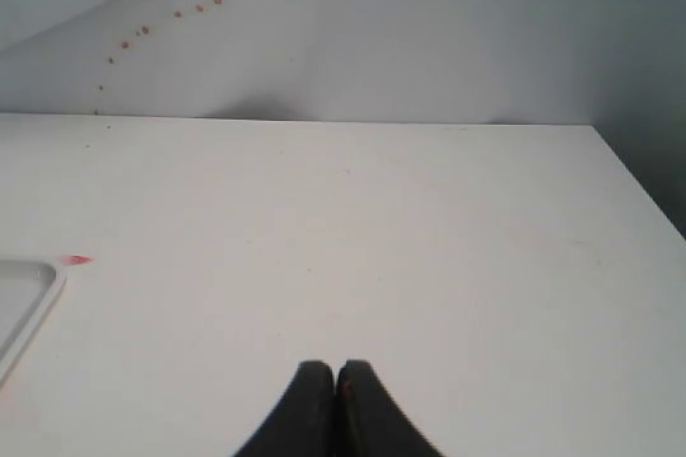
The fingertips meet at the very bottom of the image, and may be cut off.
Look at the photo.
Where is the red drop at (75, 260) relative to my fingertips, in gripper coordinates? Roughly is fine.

Shift 19 centimeters to the left, 9 centimeters down and 35 centimeters forward.

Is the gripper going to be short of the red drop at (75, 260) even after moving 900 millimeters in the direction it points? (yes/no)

No

